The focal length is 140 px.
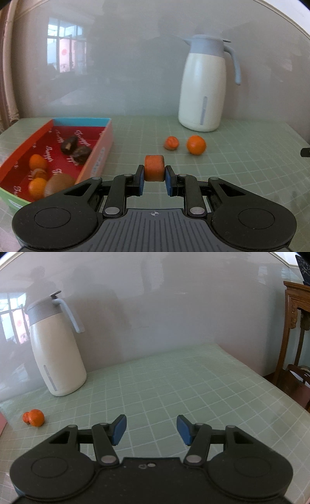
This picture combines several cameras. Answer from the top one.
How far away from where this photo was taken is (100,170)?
0.229 m

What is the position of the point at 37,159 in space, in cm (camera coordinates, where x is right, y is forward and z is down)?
(-21.2, 19.7, 4.6)

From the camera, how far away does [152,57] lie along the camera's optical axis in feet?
1.367

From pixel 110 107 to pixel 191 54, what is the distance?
12.53 inches

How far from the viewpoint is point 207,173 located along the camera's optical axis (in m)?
0.246

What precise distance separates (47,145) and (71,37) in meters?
0.387

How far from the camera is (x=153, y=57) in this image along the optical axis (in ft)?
1.364

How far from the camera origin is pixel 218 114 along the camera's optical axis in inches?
14.69

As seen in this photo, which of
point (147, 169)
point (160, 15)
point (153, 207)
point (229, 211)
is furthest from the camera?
point (160, 15)

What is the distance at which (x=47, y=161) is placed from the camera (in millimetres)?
242

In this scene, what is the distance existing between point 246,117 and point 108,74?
21.43 inches

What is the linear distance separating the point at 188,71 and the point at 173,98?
0.459ft

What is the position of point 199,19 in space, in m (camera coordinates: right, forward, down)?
(0.148, 0.347, -0.376)

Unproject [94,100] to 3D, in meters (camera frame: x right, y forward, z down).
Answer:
(-0.212, 0.479, -0.120)

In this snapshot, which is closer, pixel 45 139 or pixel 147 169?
pixel 147 169

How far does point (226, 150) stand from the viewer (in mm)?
311

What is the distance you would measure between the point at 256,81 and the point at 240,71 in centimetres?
19.5

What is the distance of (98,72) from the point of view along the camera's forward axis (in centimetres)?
43.6

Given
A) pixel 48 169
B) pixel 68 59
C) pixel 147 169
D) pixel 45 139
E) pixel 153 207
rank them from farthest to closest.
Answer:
pixel 68 59, pixel 45 139, pixel 48 169, pixel 153 207, pixel 147 169

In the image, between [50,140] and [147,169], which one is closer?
[147,169]

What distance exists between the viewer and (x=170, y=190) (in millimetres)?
98

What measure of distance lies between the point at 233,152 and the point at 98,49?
50.4 centimetres

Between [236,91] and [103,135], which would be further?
[236,91]
